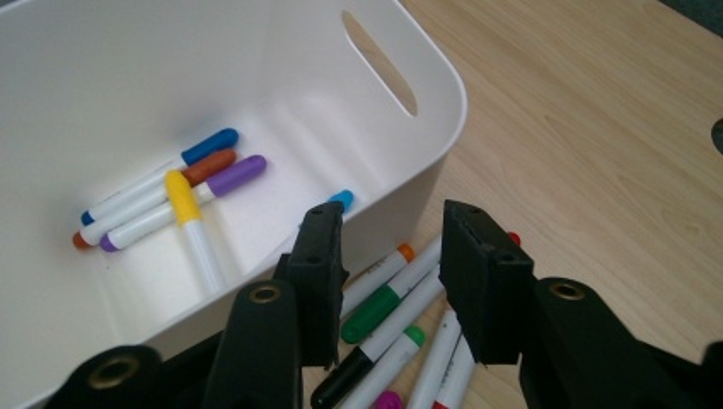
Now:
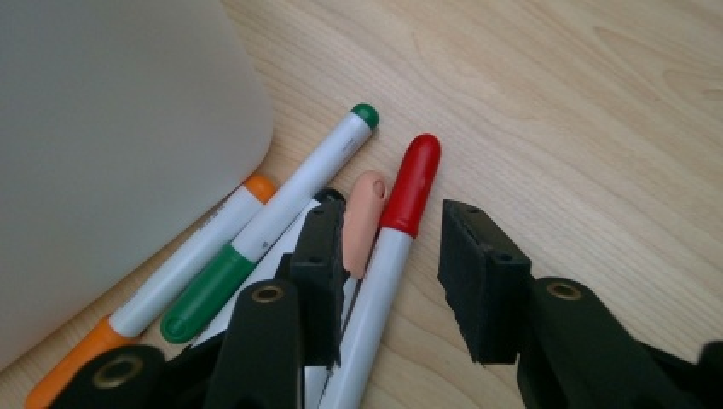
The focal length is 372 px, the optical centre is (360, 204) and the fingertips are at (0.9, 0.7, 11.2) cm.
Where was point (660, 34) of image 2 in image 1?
[660, 186]
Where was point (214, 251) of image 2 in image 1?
[375, 287]
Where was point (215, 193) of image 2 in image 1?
[383, 253]
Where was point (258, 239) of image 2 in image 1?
[404, 284]
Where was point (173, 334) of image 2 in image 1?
[349, 338]
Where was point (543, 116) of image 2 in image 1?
[583, 229]
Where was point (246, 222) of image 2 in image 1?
[396, 272]
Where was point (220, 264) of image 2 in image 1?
[380, 297]
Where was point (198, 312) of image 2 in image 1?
[364, 325]
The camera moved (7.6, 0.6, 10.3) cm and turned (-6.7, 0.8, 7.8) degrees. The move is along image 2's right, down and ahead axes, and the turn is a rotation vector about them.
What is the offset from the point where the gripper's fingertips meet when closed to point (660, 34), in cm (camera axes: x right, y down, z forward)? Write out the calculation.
Match in image 1: (660, 186)
Lens distortion: small
Corrected for the turn = (660, 186) rotated by (6.7, -0.8, -7.8) degrees = (649, 102)
Parallax in y = 102 - 34 = 68 px
Pixels from centre = 102 - 204 = -102 px
Depth = (focal length * move down - pixels from centre * move ahead) / parallax = (372 * 0.6 - (-102) * 10.3) / 68 = (223.2 - (-1050.6)) / 68 = 1273.8 / 68 = 18.7 cm
Right of the camera = (x - centre x) * depth / focal length = (660 - 360) * 18.7 / 372 = 15.1 cm
Down from the camera = (y - centre y) * depth / focal length = (34 - 204) * 18.7 / 372 = -8.5 cm
Offset = (right, down, depth) - fingertips = (15.1, -8.5, 18.7) - (0.9, 0.7, 11.2) = (14.2, -9.2, 7.5) cm
Between the fingers? no
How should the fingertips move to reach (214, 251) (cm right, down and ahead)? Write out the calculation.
Match in image 1: (375, 287)
Lens distortion: small
Corrected for the turn = (375, 287) rotated by (6.7, -0.8, -7.8) degrees = (378, 240)
Parallax in x = 378 - 214 = 164 px
Pixels from centre = 378 - 360 = 18 px
Depth = (focal length * move right - pixels from centre * move ahead) / parallax = (372 * 7.6 - 18 * 10.3) / 164 = (2827.2 - 185.4) / 164 = 2641.8 / 164 = 16.1 cm
Right of the camera = (x - centre x) * depth / focal length = (214 - 360) * 16.1 / 372 = -6.3 cm
Down from the camera = (y - centre y) * depth / focal length = (251 - 204) * 16.1 / 372 = 2.0 cm
Offset = (right, down, depth) - fingertips = (-6.3, 2.0, 16.1) - (0.9, 0.7, 11.2) = (-7.2, 1.3, 4.9) cm
Between the fingers? no
